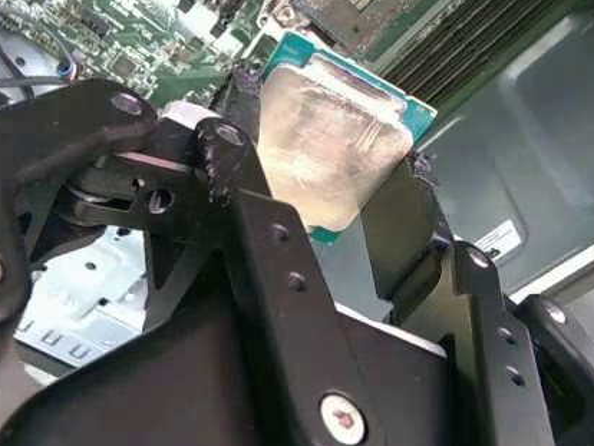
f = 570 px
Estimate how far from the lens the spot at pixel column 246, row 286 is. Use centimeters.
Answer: ~7.8 cm
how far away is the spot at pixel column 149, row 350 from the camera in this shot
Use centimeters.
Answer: ~6.8 cm
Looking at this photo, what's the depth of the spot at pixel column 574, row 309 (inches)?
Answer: ~15.3 in
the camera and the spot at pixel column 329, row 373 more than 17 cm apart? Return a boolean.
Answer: false
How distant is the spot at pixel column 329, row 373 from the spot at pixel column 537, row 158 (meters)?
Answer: ~0.229 m
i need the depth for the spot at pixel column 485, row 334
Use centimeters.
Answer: ~9.3 cm
